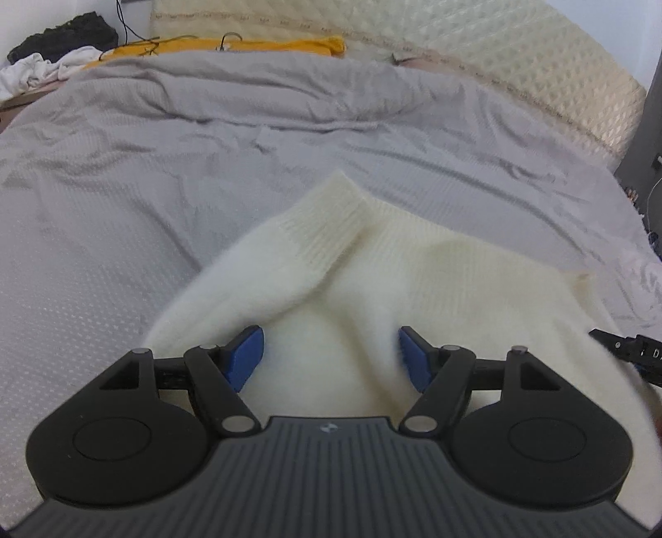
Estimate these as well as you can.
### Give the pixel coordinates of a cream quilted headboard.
(476, 46)

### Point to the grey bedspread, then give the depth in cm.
(166, 166), 29.4 cm

